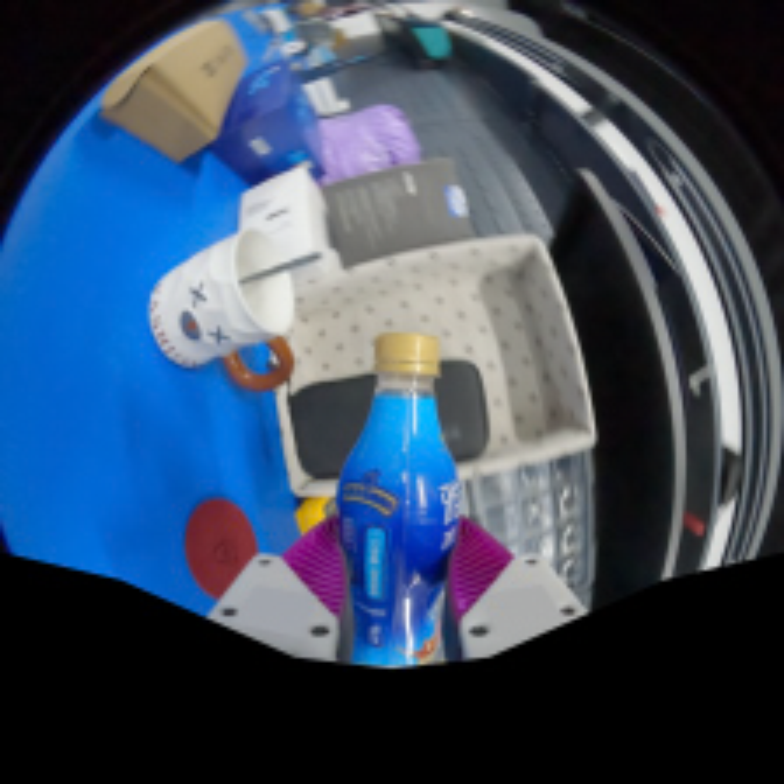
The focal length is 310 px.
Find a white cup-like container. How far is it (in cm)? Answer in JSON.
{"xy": [201, 313], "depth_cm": 15.7}
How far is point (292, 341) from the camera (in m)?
0.391
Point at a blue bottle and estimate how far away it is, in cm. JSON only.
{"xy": [397, 491], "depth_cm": 10.0}
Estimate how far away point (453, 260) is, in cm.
33.6
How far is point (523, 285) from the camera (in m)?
0.369
